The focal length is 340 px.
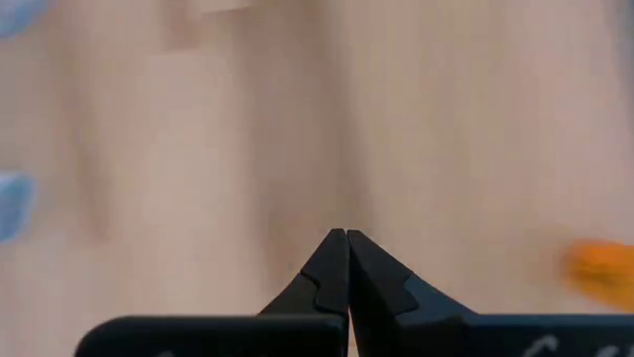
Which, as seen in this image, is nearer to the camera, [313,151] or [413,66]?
[413,66]

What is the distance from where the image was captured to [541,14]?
22.8cm

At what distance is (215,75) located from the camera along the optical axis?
26.5 centimetres

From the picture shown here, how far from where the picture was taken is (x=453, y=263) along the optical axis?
0.22m

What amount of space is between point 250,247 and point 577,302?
22.9cm

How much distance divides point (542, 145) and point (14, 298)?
39.5 centimetres

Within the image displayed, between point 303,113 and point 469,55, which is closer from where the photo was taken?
point 469,55

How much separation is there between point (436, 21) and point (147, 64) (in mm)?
213

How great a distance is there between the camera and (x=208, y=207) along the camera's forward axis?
0.26m

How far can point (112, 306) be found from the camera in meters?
0.26

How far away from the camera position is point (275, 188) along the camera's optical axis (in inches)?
10.39

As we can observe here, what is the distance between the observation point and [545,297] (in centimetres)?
22.3

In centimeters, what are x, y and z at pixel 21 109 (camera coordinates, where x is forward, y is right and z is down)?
(25.8, -22.4, -5.3)

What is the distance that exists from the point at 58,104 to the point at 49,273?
0.422 ft

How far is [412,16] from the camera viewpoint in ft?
0.74

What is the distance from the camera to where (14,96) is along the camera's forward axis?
258 mm

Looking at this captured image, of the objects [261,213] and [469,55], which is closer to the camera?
[469,55]

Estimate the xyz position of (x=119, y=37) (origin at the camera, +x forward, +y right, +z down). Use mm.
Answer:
(263, -151, -108)

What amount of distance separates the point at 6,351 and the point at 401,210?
0.31 metres

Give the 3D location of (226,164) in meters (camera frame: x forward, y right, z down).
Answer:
(0.263, -0.069, -0.011)

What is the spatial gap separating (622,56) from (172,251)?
34.5 cm
